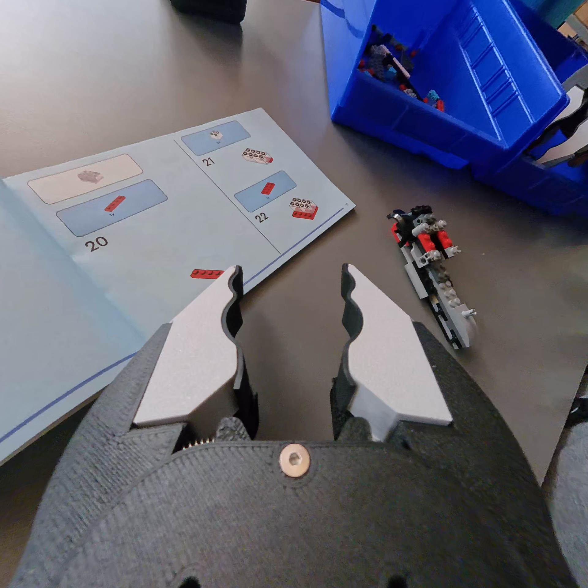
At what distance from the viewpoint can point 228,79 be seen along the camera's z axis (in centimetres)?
22.5

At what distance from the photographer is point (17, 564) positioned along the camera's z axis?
0.295 ft

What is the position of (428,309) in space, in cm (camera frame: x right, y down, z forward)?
(11.8, 1.3, 21.5)

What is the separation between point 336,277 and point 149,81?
0.210 m

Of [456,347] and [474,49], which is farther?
[474,49]

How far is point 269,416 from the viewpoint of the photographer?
0.139 meters

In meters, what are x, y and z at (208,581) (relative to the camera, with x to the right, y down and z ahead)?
(-0.013, 0.043, 0.037)

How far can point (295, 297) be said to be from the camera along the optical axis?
171 millimetres

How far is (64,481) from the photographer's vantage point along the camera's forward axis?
51mm

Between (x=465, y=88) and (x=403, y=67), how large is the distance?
0.093 m

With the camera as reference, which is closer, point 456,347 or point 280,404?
point 280,404

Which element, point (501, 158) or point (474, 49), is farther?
point (474, 49)

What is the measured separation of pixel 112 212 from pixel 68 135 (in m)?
0.060

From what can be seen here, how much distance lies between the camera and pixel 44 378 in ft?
0.289

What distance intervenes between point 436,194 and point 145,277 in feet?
1.014

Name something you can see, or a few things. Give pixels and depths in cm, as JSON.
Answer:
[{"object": "open instruction booklet", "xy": [143, 254], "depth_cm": 14.3}, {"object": "blue bin", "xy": [397, 127], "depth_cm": 24.9}, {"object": "dark table", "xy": [286, 350], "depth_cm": 15.6}]

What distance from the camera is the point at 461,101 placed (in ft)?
1.085

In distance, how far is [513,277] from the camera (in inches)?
11.13
